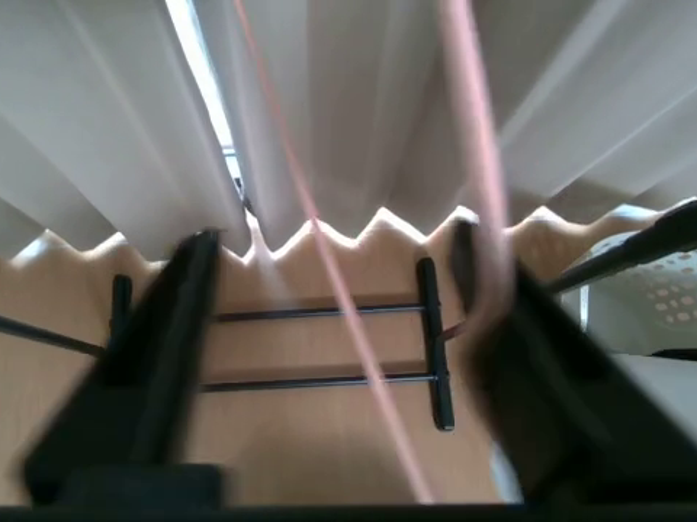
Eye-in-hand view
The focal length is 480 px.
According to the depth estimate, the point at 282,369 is 1.11 m from the camera.
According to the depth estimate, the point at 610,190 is 1.10 m from the camera.
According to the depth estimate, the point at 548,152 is 0.89 m from the camera.
